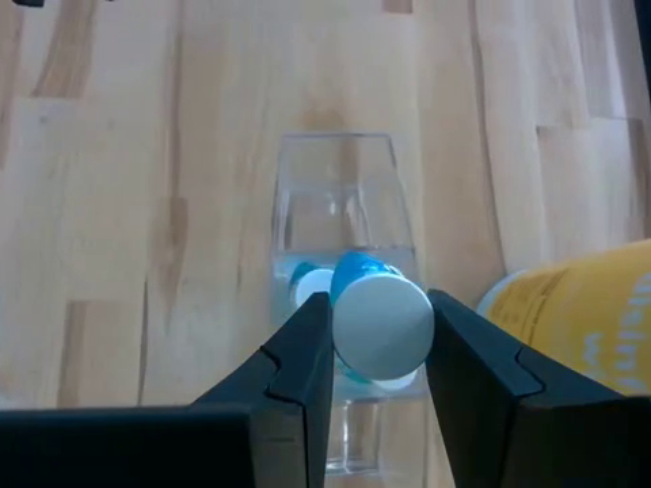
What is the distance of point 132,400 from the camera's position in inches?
10.06

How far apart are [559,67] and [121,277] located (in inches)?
13.21

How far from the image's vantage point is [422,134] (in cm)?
29.7

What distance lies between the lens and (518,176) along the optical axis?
0.976ft

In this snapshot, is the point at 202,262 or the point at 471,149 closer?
the point at 202,262

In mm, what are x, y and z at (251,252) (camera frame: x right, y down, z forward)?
(-45, 5, 275)

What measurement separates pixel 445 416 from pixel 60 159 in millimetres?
279

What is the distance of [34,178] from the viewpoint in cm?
27.2

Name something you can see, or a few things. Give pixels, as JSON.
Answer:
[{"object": "clear plastic holder", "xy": [339, 176]}]

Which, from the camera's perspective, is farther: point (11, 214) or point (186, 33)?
point (186, 33)

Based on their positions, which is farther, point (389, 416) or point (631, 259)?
point (389, 416)

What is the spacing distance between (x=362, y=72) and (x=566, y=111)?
151mm

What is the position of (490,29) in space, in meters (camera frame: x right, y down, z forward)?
(0.122, -0.159, 0.316)

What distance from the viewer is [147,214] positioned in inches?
10.78

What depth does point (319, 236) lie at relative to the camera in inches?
11.01

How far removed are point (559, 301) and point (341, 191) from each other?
146mm

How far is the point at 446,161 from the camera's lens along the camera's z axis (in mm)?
295

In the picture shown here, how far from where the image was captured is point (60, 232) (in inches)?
10.55
